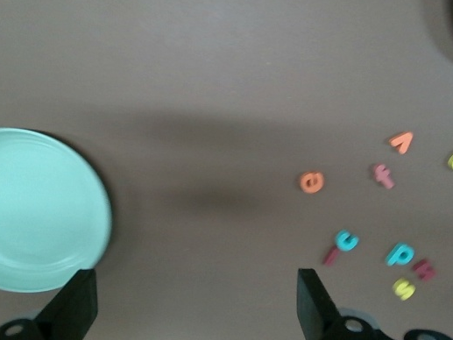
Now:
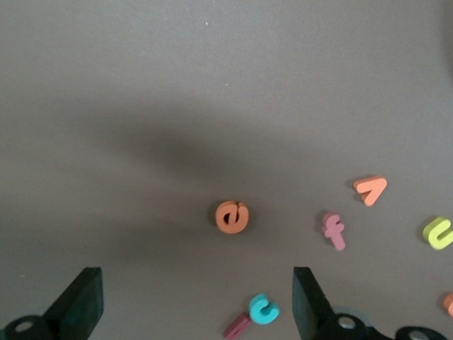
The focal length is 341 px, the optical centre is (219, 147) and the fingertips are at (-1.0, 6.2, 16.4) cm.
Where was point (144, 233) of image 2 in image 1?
[255, 204]
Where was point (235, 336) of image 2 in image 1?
[330, 262]
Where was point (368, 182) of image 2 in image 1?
[399, 137]
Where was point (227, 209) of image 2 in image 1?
[307, 177]
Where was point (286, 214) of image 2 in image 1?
[347, 171]
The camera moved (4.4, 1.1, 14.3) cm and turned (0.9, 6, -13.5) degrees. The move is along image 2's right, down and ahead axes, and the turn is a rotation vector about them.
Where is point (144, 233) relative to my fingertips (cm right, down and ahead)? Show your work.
Match in image 1: (255, 204)
Lens distortion: small
Corrected for the turn = (255, 204) rotated by (-0.9, -6, 13.5) degrees = (205, 212)
Parallax in x = 205 − 144 = 61 px
Pixels from centre = 205 − 219 = -14 px
Depth = (focal length × move right − pixels from centre × move ahead) ÷ parallax = (341 × 4.4 − (-14) × 14.3) ÷ 61 = (1500.4 − (-200.2)) ÷ 61 = 1700.6 ÷ 61 = 27.9 cm
Right of the camera = (x − centre x) × depth ÷ focal length = (144 − 219) × 27.9 ÷ 341 = -6.1 cm
Down from the camera = (y − centre y) × depth ÷ focal length = (233 − 147) × 27.9 ÷ 341 = 7.0 cm
Offset = (right, down, depth) − fingertips = (-6.1, 7.0, 27.9) − (-1.0, 6.2, 16.4) = (-5.1, 0.8, 11.5) cm
Would the fingertips close on that exact spot? no
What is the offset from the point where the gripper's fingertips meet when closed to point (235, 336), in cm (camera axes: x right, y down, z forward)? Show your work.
Match in image 1: (330, 262)
Lens distortion: small
Corrected for the turn = (330, 262) rotated by (-0.9, -6, 13.5) degrees = (263, 283)
Parallax in y = 283 − 336 = -53 px
Pixels from centre = 283 − 147 = 136 px
Depth = (focal length × move down − pixels from centre × move ahead) ÷ parallax = (341 × 1.1 − 136 × 14.3) ÷ (-53) = (375.1 − 1944.8) ÷ (-53) = -1569.7 ÷ (-53) = 29.6 cm
Right of the camera ≈ 1.4 cm
Down from the camera ≈ 16.6 cm
Offset = (right, down, depth) − fingertips = (1.4, 16.6, 29.6) − (-1.0, 6.2, 16.4) = (2.4, 10.4, 13.2) cm
Would the fingertips close on that exact spot? no
